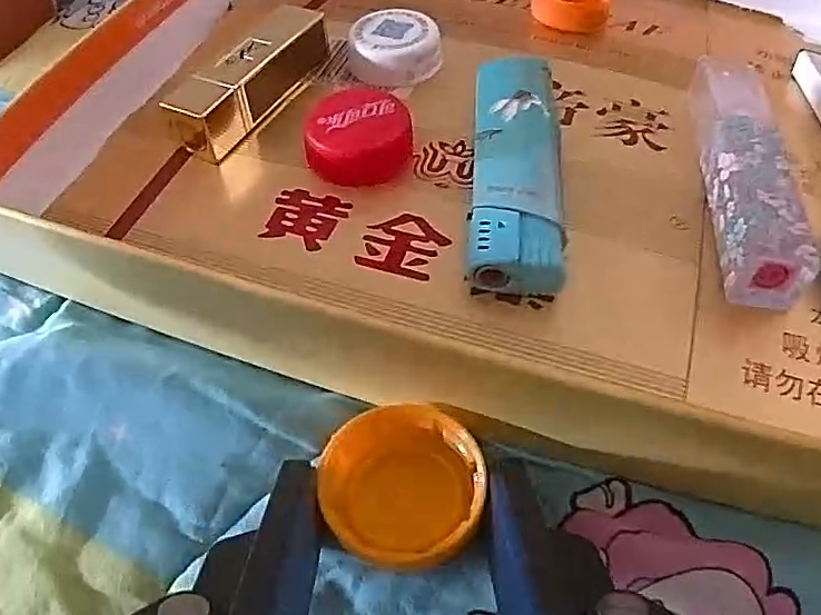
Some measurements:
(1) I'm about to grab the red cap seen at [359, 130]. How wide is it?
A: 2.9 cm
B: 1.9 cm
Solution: A
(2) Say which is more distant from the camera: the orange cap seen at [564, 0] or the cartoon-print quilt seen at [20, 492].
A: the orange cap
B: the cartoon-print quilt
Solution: A
